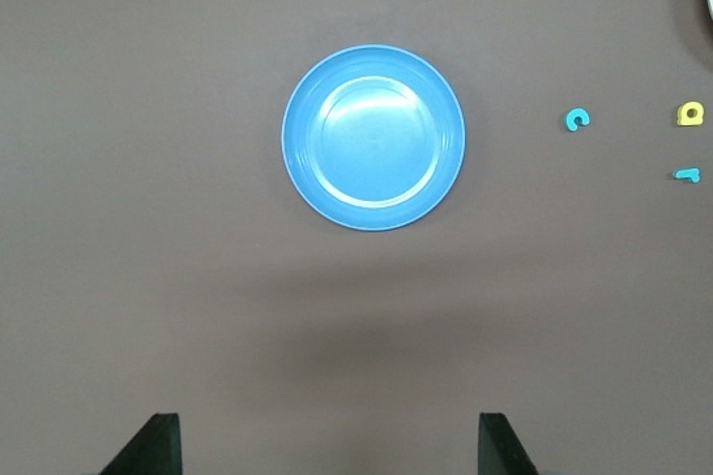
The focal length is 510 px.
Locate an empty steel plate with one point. No empty steel plate visible.
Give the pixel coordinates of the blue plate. (374, 137)
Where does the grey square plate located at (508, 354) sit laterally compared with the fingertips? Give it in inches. Not in the image.
